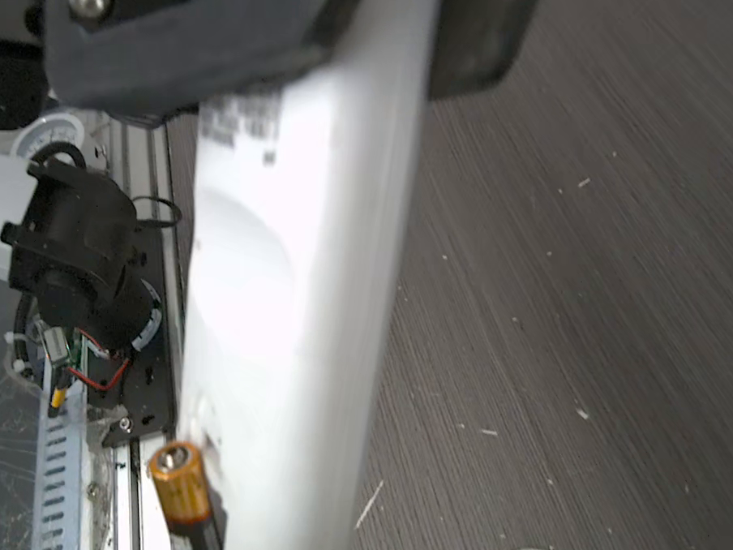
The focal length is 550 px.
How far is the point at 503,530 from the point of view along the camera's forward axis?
343 mm

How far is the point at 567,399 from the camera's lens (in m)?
0.382

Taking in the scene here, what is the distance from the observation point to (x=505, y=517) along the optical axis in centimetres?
34.7

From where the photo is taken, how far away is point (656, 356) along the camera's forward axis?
1.285 ft

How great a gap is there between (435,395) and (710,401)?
159 mm

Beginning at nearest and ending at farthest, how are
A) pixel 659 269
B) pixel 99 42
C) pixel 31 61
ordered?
pixel 99 42 < pixel 31 61 < pixel 659 269

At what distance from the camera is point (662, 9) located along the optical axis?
0.554m

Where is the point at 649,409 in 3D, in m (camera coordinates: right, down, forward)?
(0.168, 0.079, 0.375)

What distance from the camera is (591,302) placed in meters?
0.415

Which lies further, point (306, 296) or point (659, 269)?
point (659, 269)

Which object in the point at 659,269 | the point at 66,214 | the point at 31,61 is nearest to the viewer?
the point at 31,61

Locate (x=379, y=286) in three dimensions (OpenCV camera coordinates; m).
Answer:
(0.001, 0.002, 0.076)

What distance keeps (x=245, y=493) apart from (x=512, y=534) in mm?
300

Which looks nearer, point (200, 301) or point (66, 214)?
point (200, 301)

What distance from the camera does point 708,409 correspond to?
37.3cm

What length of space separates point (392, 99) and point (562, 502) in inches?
13.21

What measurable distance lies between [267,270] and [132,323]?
0.360 metres

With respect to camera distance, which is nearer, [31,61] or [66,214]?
[31,61]

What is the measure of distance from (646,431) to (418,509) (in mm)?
144

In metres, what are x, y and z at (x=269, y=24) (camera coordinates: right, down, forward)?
(-0.011, -0.026, 0.060)

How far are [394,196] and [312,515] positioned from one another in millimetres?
46

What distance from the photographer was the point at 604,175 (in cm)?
46.9

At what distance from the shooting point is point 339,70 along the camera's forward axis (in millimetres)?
67
